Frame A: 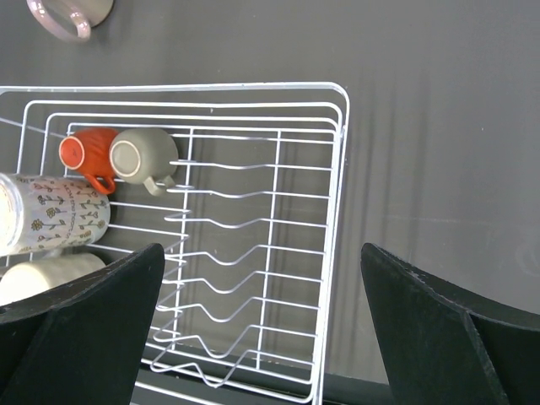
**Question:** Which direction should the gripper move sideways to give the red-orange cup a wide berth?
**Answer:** Right.

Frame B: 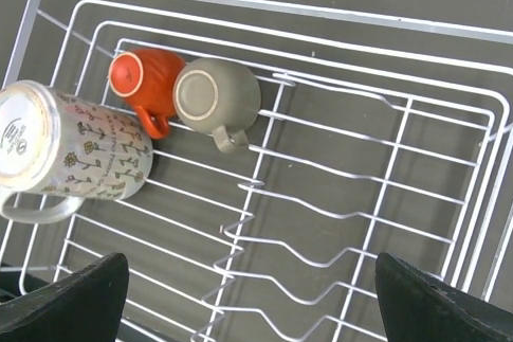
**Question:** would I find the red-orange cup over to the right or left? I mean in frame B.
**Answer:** Left.

